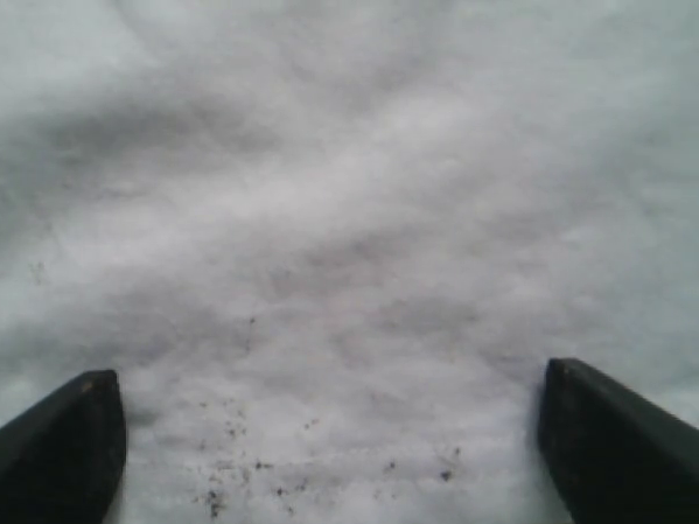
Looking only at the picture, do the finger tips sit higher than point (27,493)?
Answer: Yes.
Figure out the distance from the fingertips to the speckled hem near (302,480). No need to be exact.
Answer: About 2 centimetres from the speckled hem near (302,480).
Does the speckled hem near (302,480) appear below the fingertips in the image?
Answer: Yes.
